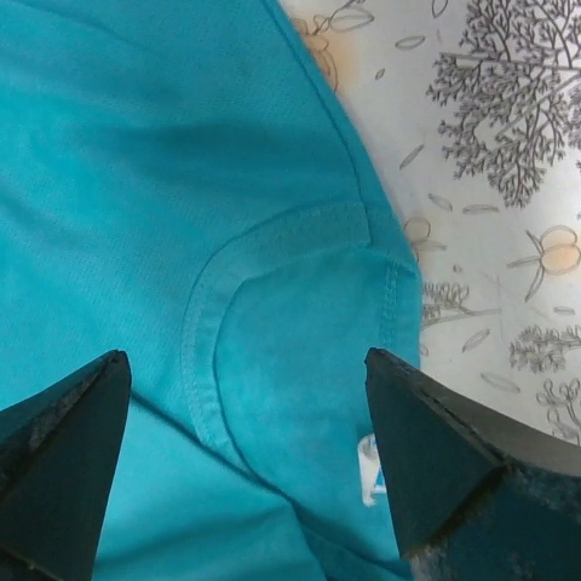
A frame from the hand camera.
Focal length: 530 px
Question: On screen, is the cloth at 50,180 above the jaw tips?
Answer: yes

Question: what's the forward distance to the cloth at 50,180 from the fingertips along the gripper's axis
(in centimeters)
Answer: 7.3 cm

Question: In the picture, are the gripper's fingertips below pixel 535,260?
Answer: yes

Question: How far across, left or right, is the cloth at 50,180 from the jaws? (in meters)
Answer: left: 0.072 m

